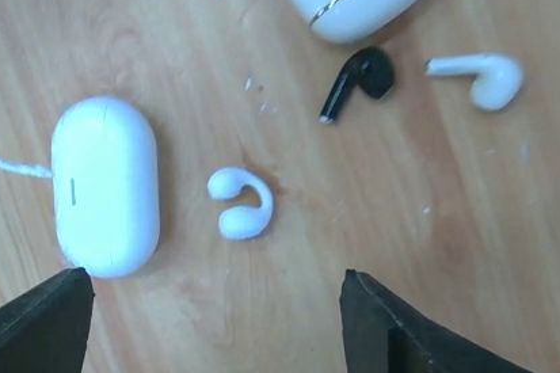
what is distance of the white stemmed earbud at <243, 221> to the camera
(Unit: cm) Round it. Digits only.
22
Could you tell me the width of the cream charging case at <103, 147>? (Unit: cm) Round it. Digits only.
4
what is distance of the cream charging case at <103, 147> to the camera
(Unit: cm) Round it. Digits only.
21
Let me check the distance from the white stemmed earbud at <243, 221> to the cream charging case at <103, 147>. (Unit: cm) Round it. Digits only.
6
